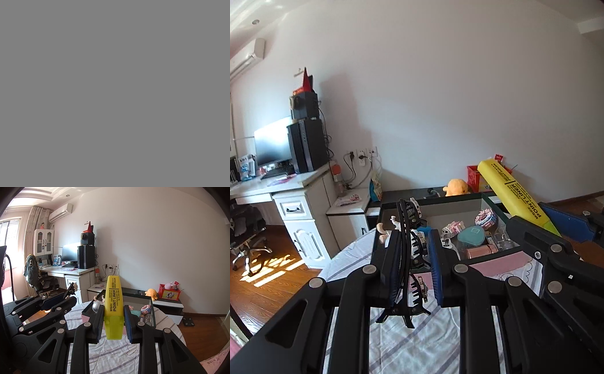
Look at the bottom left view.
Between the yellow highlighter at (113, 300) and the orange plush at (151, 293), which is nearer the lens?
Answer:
the yellow highlighter
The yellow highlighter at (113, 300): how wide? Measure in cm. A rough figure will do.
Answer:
about 2 centimeters
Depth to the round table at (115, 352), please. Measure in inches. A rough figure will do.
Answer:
about 9 inches
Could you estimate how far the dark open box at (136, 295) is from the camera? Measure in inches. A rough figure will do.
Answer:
about 19 inches
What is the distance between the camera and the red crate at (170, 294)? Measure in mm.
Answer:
about 1114 millimeters
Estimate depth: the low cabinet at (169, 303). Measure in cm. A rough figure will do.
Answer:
about 104 centimeters
